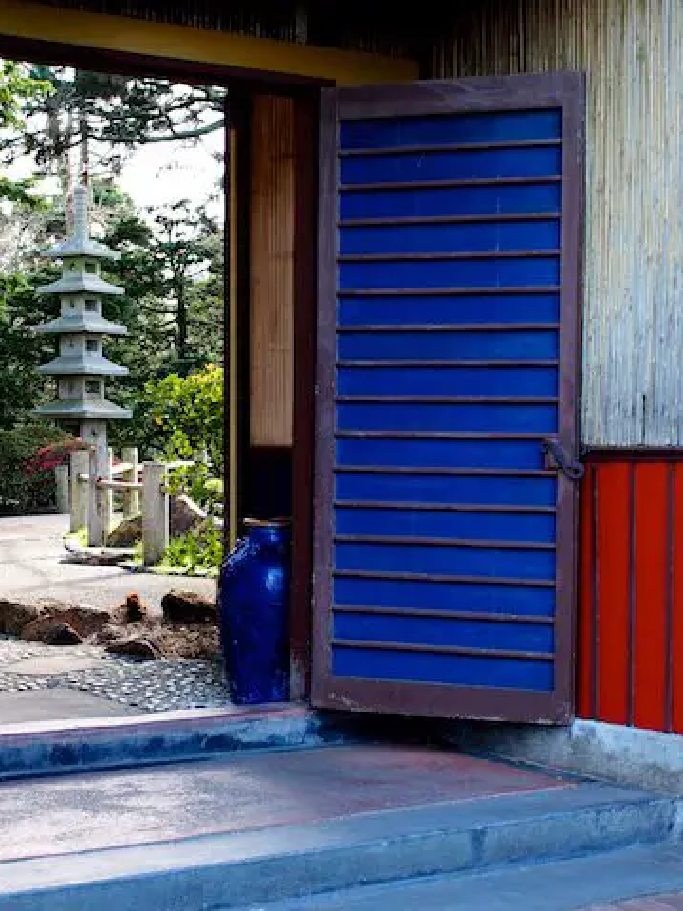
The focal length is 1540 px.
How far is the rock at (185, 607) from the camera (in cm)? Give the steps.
Endpoints: (160, 604), (218, 611)
Actual span ≈ 33.2 cm
Span in the image = √((218 − 160)² + (611 − 604)²) = 58 px
Distance from the camera = focal length × actual span ÷ span in the image = 1540 × 33.2 ÷ 58 = 881.5 cm
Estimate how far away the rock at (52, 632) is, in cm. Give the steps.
Endpoints: (23, 629), (83, 639)
Actual span ≈ 34.8 cm
Span in the image = √((83 − 23)² + (639 − 629)²) = 61 px
Distance from the camera = focal length × actual span ÷ span in the image = 1540 × 34.8 ÷ 61 = 878.6 cm
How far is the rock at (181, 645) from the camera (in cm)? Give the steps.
Endpoints: (151, 639), (219, 639)
Actual span ≈ 36.4 cm
Span in the image = 219 − 151 = 68 px
Distance from the camera = focal length × actual span ÷ span in the image = 1540 × 36.4 ÷ 68 = 824.4 cm
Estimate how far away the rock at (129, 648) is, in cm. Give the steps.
Endpoints: (105, 648), (160, 652)
Actual span ≈ 28.3 cm
Span in the image = √((160 − 105)² + (652 − 648)²) = 55 px
Distance from the camera = focal length × actual span ÷ span in the image = 1540 × 28.3 ÷ 55 = 792.4 cm
